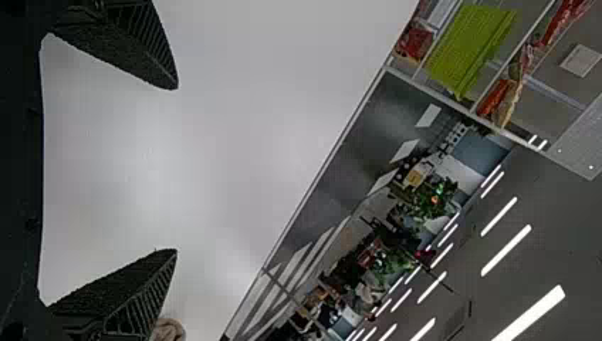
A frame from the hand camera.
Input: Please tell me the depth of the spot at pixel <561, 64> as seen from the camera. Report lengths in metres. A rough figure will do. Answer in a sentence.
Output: In this image, the depth of the spot at pixel <561, 64> is roughly 1.6 m.
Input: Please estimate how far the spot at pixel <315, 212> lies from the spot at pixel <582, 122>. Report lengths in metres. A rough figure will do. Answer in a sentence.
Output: The estimated distance from the spot at pixel <582, 122> to the spot at pixel <315, 212> is 3.2 m.
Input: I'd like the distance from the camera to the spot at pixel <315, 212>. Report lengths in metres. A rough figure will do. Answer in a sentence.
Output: From where the picture was taken, the spot at pixel <315, 212> is about 4.2 m away.
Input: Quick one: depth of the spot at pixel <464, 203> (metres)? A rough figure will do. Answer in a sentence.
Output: Along the camera's viewing axis, the spot at pixel <464, 203> is 10.3 m out.
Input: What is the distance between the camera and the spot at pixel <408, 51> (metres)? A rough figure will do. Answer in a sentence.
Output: The spot at pixel <408, 51> sits 1.4 m from the camera.
